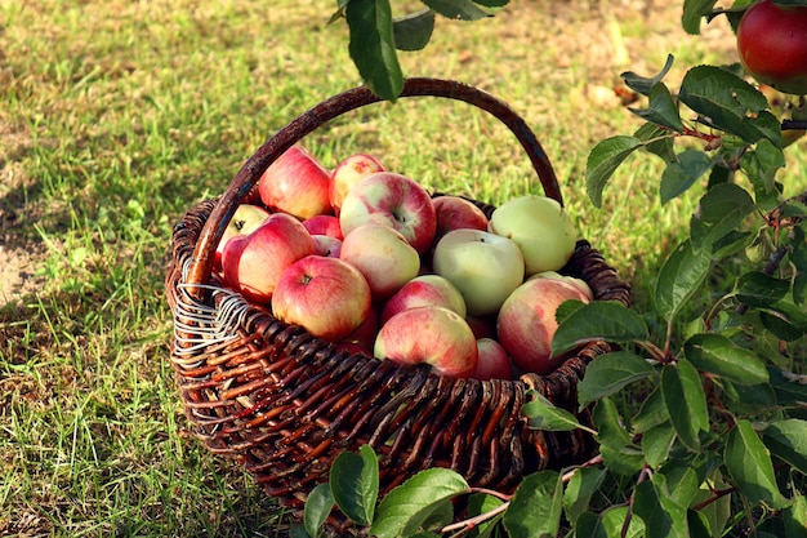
In this photo, of the green apple near [480, 267] and the green leaf near [727, 103], the one closer to the camera is the green leaf.
The camera sees the yellow-green apple near [429, 341] at a depth of 43.9 in.
Comparing pixel [139, 339] with the woven basket handle near [331, 112], the object at greater depth is pixel [139, 339].
